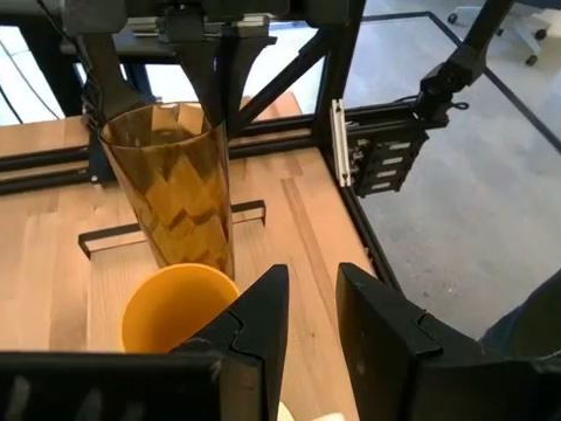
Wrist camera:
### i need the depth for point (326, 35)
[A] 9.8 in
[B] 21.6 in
B

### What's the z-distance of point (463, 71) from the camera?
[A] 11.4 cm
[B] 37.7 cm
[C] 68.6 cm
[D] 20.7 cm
C

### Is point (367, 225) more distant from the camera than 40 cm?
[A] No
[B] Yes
B

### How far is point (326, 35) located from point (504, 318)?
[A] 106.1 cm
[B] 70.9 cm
A

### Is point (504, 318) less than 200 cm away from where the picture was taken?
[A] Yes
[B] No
A

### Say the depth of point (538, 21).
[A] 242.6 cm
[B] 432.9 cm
A

